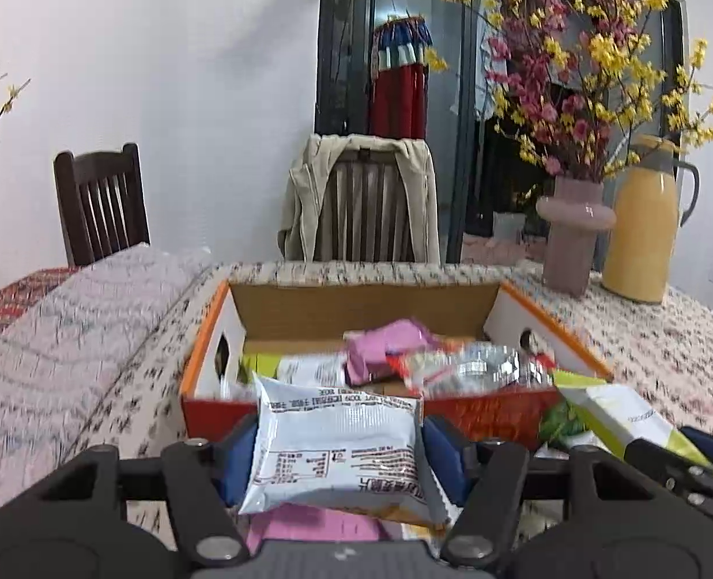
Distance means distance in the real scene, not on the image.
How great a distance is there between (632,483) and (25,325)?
56.9 cm

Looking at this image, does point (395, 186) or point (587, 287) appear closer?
point (587, 287)

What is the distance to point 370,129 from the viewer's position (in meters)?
1.570

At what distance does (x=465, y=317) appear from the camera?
0.507m

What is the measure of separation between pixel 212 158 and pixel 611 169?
1.600m

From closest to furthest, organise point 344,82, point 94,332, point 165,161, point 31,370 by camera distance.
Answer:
1. point 31,370
2. point 94,332
3. point 165,161
4. point 344,82

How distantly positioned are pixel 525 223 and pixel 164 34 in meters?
3.308

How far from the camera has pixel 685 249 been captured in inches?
90.48

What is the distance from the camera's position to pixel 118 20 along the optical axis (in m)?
0.910

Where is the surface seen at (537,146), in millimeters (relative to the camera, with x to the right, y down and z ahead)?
(374, -300, 806)

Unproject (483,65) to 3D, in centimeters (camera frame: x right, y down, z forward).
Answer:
(77.7, -137.7, 230.3)

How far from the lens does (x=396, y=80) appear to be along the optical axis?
1443mm

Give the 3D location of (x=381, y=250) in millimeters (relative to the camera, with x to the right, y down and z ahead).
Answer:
(90, -138, 1534)

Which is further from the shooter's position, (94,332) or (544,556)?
(94,332)

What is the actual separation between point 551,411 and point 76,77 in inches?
44.03

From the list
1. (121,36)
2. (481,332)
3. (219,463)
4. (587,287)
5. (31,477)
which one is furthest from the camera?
(121,36)

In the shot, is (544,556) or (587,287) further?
(587,287)

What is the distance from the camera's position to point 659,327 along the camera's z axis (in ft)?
1.889

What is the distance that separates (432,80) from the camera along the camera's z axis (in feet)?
7.006

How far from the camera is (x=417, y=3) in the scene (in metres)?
1.890

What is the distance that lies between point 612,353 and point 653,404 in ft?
0.387

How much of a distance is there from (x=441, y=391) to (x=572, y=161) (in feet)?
1.786

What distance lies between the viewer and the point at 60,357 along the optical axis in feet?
1.268
